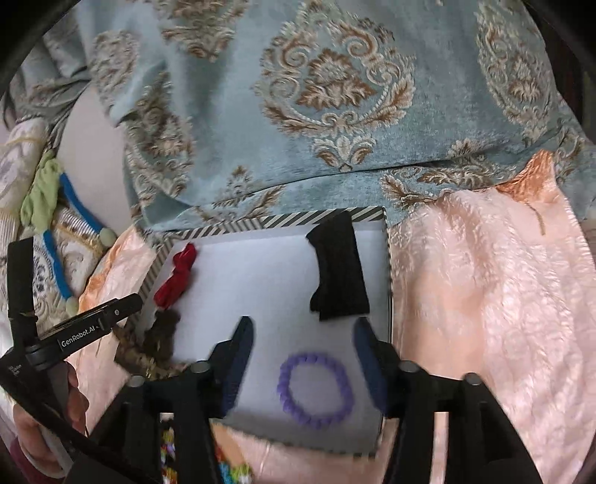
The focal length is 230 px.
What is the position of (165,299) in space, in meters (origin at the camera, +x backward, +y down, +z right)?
(-0.272, 0.048, -0.182)

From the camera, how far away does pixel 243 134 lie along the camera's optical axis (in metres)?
0.293

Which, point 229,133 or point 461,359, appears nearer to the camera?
point 461,359

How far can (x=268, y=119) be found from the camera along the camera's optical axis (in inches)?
10.65

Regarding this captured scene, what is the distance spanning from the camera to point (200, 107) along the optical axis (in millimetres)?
265

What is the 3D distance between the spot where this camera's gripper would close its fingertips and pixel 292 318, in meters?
0.093

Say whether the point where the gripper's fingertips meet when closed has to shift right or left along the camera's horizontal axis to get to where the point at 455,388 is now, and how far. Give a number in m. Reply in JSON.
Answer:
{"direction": "right", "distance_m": 0.054}

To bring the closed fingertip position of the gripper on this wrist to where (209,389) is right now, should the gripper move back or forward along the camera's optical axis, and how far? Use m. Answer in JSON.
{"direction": "back", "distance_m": 0.060}

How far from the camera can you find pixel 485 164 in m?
0.215

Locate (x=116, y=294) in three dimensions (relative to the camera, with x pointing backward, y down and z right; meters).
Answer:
(-0.372, 0.065, -0.391)

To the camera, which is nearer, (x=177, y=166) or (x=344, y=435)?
(x=344, y=435)

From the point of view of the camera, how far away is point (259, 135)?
287 millimetres

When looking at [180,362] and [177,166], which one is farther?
[177,166]

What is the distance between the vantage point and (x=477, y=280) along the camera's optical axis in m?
0.172

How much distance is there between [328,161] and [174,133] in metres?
0.294

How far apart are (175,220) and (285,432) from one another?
15.62 inches

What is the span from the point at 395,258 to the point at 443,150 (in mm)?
165

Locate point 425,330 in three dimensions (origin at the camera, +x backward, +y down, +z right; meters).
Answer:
(-0.155, 0.052, 0.098)

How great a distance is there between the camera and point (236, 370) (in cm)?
8.2

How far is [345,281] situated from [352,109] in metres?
0.218

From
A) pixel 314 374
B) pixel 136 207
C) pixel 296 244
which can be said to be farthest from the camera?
pixel 136 207

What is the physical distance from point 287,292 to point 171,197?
329mm

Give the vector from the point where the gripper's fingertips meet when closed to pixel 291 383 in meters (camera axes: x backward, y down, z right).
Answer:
(-0.052, 0.068, -0.008)

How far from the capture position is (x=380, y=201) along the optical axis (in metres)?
0.261

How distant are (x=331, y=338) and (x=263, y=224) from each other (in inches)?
6.30

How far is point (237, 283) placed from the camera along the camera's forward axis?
27.0 cm

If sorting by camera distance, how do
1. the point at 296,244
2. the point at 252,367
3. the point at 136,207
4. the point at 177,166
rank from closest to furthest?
the point at 252,367 → the point at 296,244 → the point at 177,166 → the point at 136,207
